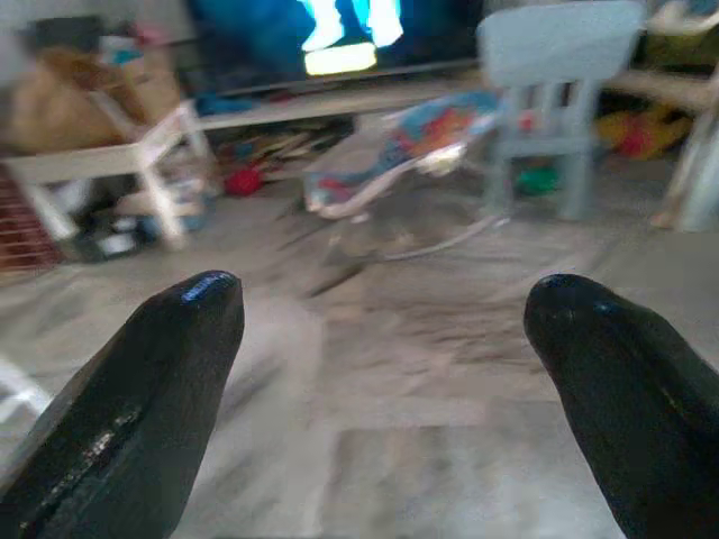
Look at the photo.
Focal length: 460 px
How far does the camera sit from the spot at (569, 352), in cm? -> 8.4 centimetres.
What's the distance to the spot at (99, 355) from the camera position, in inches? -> 2.7 inches.
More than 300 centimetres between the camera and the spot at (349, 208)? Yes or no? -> No.
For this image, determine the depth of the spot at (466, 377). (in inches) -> 40.2 inches.
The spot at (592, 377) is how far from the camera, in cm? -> 7.7 centimetres.
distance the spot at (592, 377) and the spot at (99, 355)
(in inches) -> 3.1 inches.
